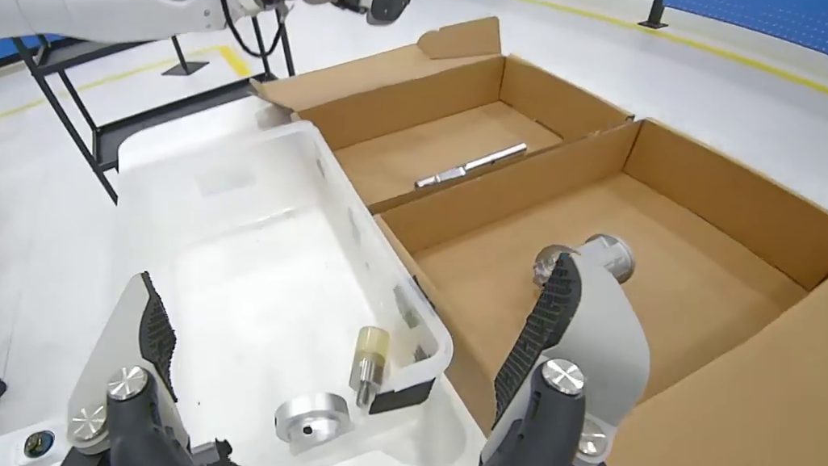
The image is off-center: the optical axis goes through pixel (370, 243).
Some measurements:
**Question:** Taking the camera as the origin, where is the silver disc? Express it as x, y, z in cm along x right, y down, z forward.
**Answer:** (-2.8, 11.3, 26.4)

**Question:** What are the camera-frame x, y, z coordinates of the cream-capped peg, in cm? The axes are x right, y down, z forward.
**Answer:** (0.9, 8.2, 29.0)

